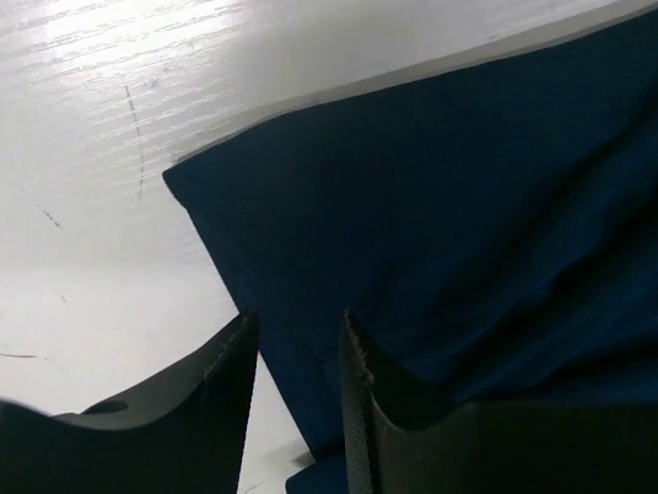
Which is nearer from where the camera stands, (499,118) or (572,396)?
(499,118)

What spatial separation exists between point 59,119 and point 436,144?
0.112 metres

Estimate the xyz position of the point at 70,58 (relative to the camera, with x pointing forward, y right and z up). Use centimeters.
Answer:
(13.1, -7.1, 5.2)

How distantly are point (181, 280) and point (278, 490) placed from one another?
0.134m

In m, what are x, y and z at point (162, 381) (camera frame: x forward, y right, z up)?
(0.088, -0.031, -0.025)

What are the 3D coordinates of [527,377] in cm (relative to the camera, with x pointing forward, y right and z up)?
(19.5, 8.0, -5.3)

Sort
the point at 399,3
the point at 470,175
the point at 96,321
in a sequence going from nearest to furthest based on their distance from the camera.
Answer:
the point at 399,3 < the point at 470,175 < the point at 96,321

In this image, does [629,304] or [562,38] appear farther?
[629,304]

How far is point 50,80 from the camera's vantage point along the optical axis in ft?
0.438

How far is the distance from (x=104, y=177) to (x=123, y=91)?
1.12 inches

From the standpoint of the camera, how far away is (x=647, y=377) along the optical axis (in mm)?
196

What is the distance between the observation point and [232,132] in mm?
144

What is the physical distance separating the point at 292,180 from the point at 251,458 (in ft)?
0.474

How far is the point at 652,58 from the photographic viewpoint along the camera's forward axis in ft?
0.452

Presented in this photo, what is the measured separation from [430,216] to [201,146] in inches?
3.02

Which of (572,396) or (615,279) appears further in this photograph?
(572,396)

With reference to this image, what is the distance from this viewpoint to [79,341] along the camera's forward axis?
0.182 m

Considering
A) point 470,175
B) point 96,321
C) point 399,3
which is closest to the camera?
point 399,3

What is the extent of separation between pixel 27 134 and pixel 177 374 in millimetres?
97

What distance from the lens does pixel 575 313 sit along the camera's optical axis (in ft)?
0.573

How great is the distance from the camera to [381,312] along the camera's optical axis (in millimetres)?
181

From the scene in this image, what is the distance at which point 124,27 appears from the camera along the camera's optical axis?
12.8 cm

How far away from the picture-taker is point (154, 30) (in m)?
0.129
